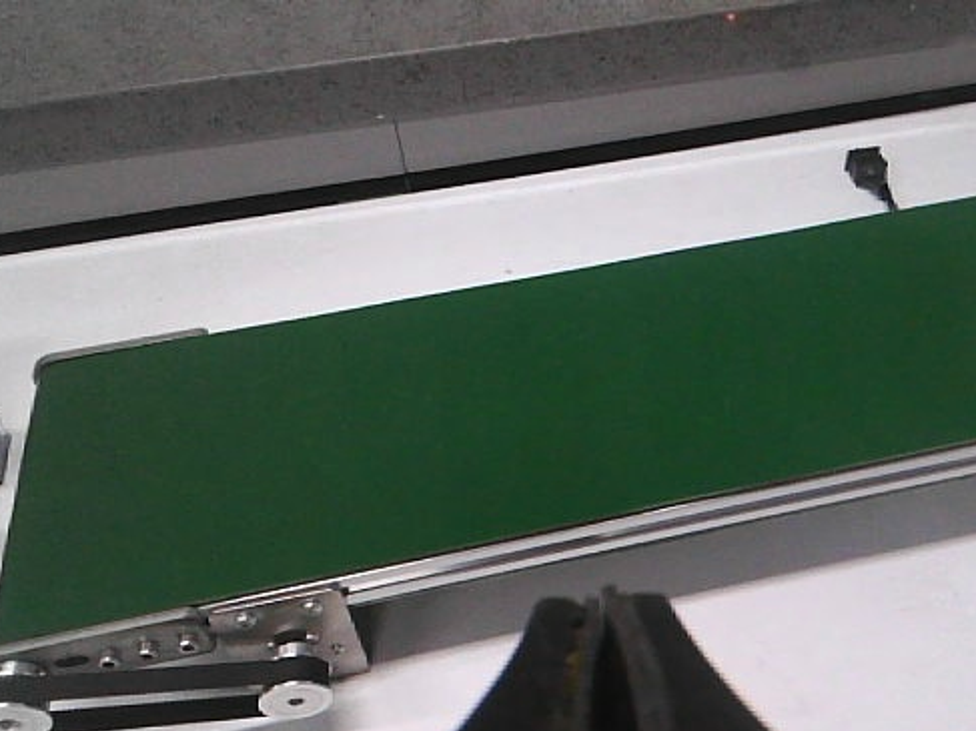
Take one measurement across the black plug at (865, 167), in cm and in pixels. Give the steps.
Real size ≈ 3.6 cm
Edge pixels: (861, 149), (873, 201)
Size in the image = √((873 - 861)² + (201 - 149)²) = 53 px
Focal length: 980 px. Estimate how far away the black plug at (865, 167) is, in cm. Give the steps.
Distance = focal length · real size / size in the image = 980 · 3.6 / 53 = 66.6 cm
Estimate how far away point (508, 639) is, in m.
0.43
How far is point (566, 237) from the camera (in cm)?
60.7
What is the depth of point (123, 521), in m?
0.40
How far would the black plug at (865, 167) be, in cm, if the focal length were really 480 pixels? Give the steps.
Distance = focal length · real size / size in the image = 480 · 3.6 / 53 = 32.6 cm
